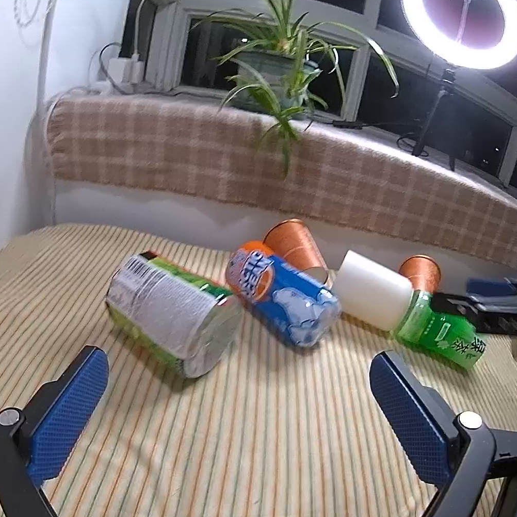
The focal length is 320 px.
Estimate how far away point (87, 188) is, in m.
0.47
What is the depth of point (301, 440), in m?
0.23
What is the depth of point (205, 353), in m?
0.25
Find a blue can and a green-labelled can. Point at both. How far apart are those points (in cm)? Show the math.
Blue can: pixel (296, 304), depth ≈ 29.8 cm
Green-labelled can: pixel (187, 318), depth ≈ 22.8 cm
Offset across the image ≈ 9.3 cm
Depth offset = 29.8 − 22.8 = 7.0 cm
Distance = √(offset across the image² + depth offset²) = √(9.3² + 7.0²) = 11.6 cm
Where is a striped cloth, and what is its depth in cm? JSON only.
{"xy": [267, 476], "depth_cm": 19.4}
